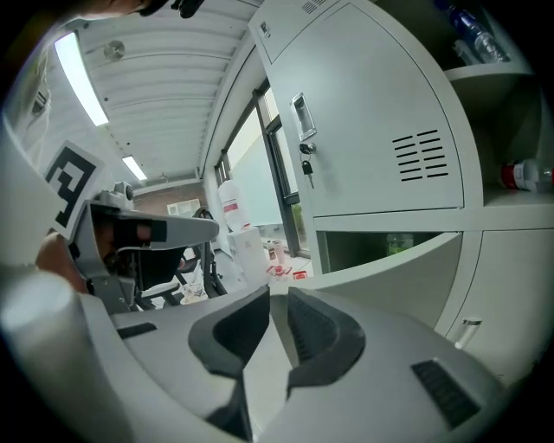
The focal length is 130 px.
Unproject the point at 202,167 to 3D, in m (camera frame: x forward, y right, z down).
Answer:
(3.407, -2.277, -1.650)

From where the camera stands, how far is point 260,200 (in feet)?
6.455

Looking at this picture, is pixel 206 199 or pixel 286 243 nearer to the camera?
pixel 286 243

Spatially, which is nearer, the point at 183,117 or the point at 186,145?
the point at 183,117

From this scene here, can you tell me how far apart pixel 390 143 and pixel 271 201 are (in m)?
1.647

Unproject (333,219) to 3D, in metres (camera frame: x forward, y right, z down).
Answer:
(0.244, 0.108, -0.007)

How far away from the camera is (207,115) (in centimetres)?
176.0

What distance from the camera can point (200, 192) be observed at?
386.2cm

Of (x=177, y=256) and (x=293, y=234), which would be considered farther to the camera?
(x=293, y=234)

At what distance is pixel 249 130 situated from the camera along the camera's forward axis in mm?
1775

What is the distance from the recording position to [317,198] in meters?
0.263

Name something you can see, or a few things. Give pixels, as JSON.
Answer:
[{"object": "low locker door", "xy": [407, 278]}]

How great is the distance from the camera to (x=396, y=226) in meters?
0.156

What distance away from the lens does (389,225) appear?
0.165m

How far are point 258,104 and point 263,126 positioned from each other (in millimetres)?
343

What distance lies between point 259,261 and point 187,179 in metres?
3.915

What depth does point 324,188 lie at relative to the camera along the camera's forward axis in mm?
243

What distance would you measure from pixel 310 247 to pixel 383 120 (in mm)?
289
